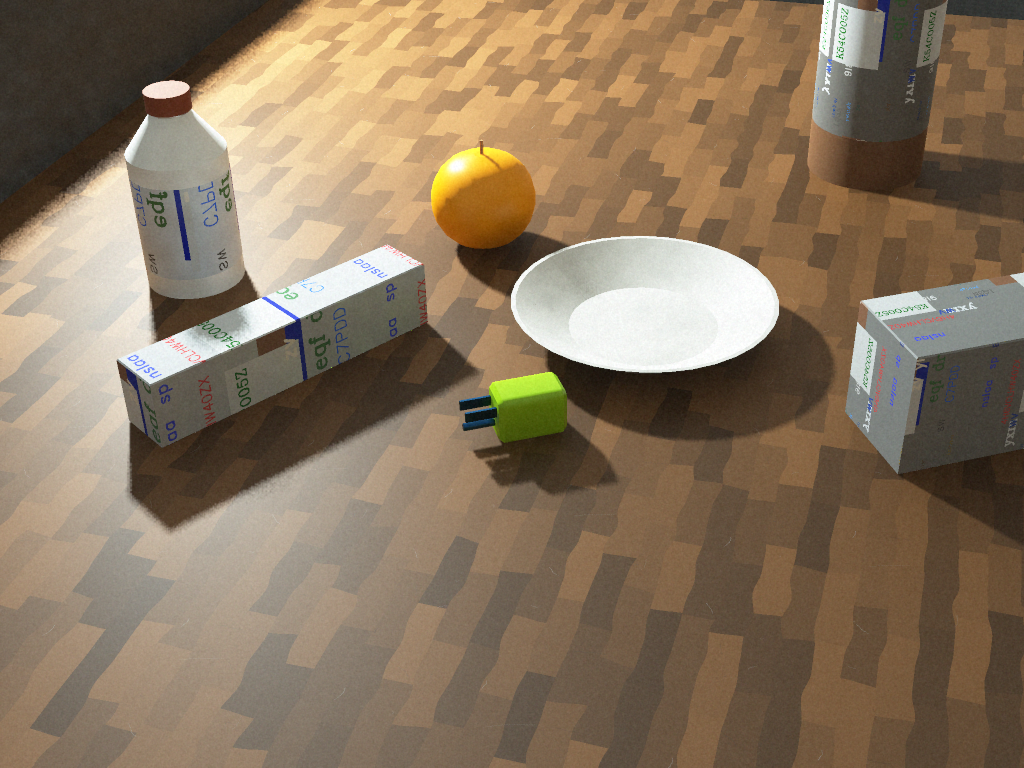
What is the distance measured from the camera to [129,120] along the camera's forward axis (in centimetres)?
121.3

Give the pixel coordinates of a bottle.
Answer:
(183, 198)

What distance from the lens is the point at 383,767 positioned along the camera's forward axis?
61.6 cm

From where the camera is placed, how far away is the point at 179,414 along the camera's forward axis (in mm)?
813

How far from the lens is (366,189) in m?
1.09

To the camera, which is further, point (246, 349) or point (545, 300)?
point (545, 300)

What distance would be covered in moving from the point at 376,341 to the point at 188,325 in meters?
0.13

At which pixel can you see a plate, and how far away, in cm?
[645,304], 93.1 cm

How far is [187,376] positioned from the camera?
0.81m

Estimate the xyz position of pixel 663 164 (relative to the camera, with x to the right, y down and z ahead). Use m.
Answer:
(0.121, -0.175, 1.118)

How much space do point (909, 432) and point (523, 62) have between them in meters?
0.67

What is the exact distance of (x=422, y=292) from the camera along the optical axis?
2.983 feet

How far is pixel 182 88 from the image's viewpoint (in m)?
0.91

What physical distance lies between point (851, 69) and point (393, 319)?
1.303 feet

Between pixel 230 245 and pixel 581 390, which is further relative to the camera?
pixel 230 245

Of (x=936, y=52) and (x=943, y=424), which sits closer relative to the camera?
(x=943, y=424)

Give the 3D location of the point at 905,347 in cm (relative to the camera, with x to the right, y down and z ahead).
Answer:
(20.9, -1.9, 74.7)

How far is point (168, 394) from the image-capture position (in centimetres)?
80.1

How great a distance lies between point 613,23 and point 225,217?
1.928ft
